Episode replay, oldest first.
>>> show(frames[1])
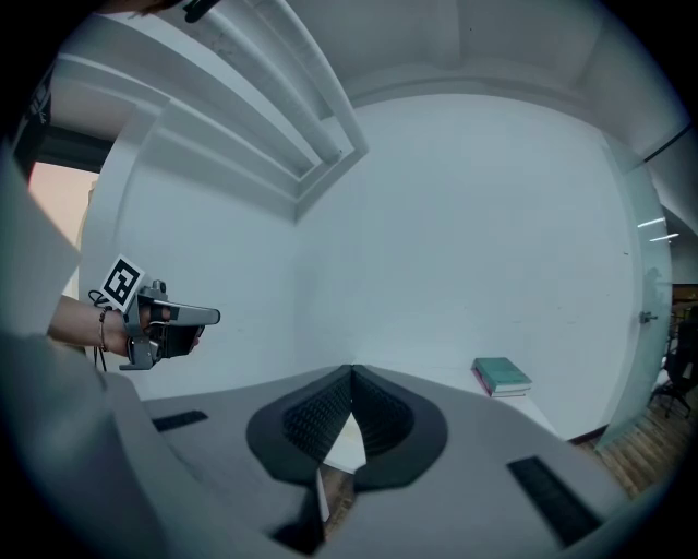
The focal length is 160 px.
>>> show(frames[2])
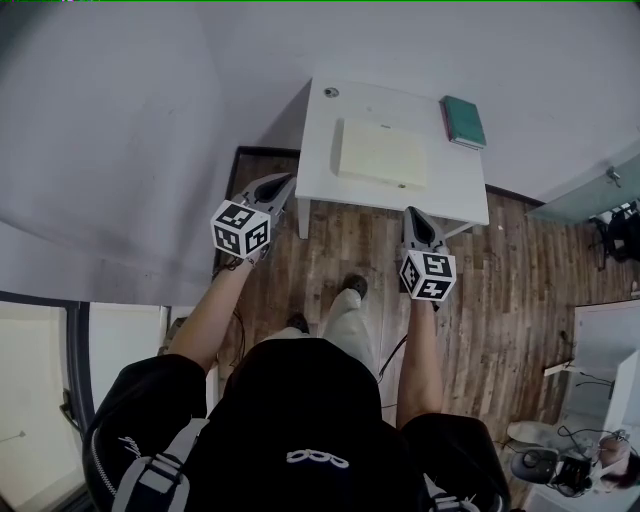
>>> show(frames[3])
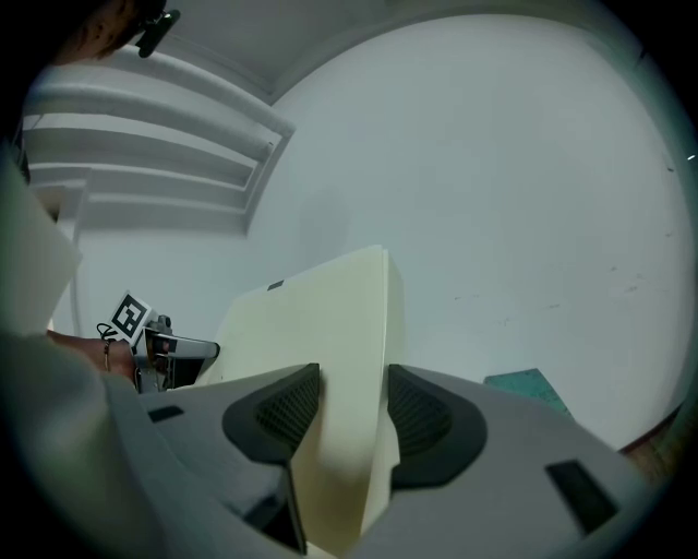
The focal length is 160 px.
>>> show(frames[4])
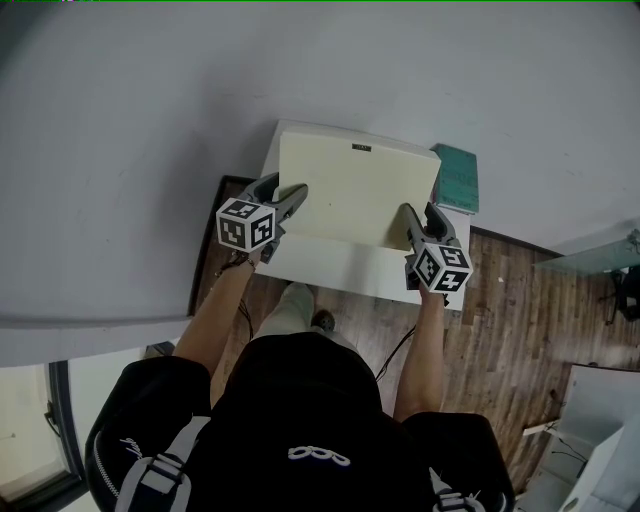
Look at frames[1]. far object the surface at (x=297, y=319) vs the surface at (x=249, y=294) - The surface at (x=297, y=319)
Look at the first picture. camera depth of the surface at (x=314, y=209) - 104 cm
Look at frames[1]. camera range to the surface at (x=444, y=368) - 72 cm
